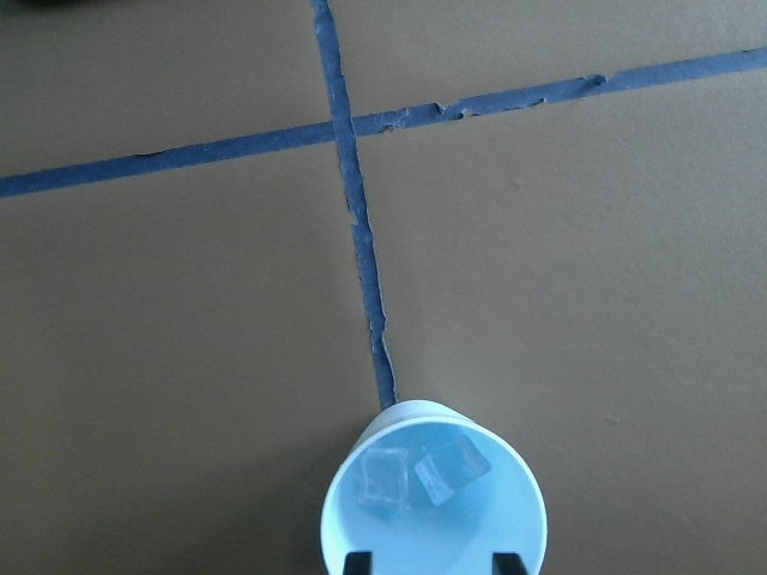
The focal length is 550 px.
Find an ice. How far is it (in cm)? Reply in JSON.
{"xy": [457, 464], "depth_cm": 26.1}
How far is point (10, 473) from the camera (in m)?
0.271
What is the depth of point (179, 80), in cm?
27.1
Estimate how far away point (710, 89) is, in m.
0.271
